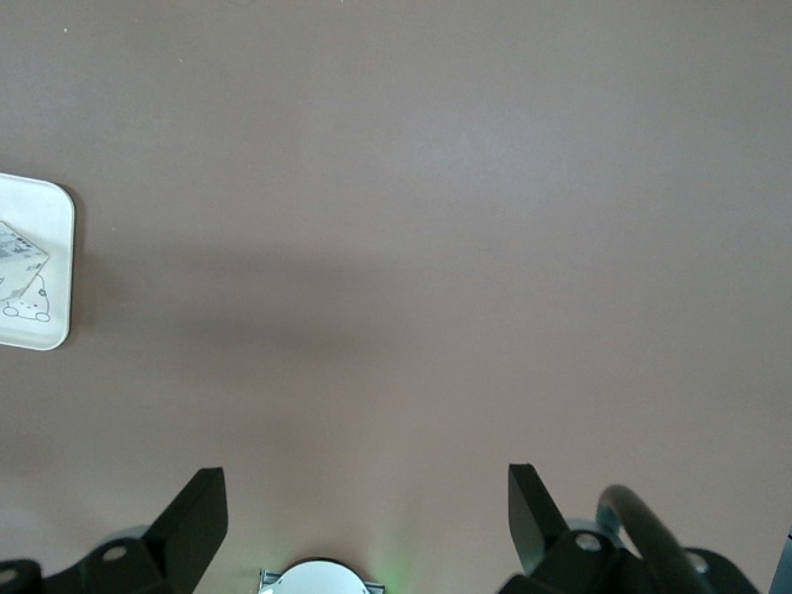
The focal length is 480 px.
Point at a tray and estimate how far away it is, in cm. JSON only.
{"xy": [37, 209], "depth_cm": 59.7}
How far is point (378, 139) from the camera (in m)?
0.587
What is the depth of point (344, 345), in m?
0.642
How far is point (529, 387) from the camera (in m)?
0.657
